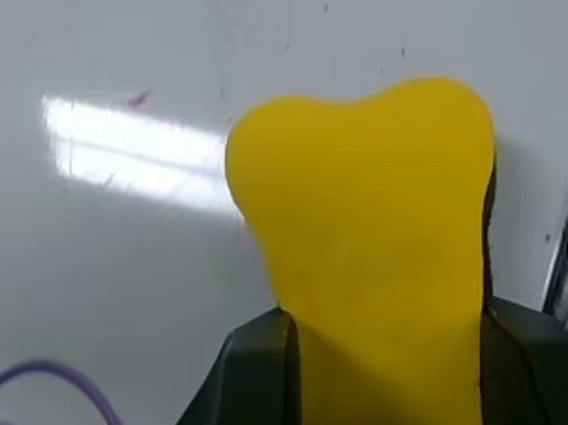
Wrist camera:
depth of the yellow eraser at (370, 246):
0.10 m
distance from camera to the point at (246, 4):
0.13 m
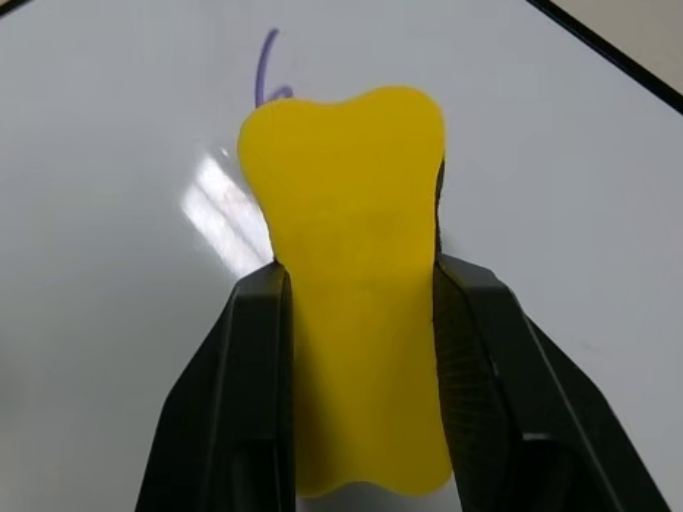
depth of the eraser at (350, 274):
0.10 m
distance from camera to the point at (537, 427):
0.06 m
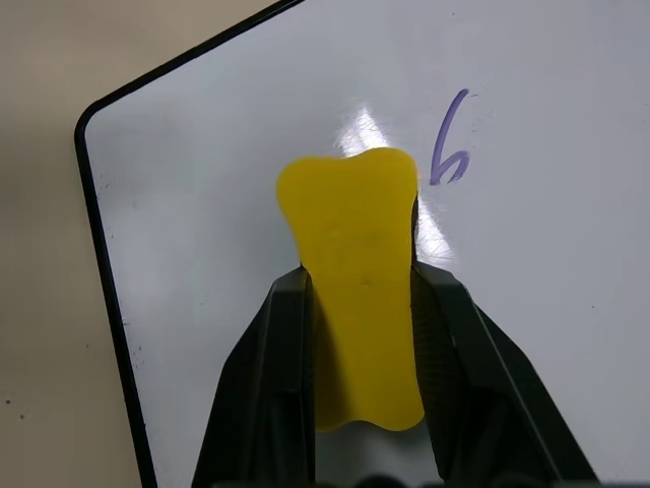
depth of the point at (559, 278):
0.10 m
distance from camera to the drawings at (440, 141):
0.12 m
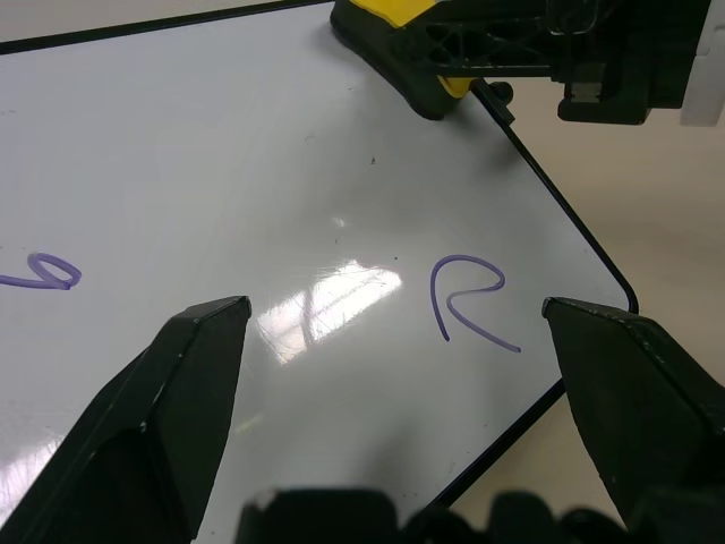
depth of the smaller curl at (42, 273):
0.12 m
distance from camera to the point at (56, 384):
0.11 m
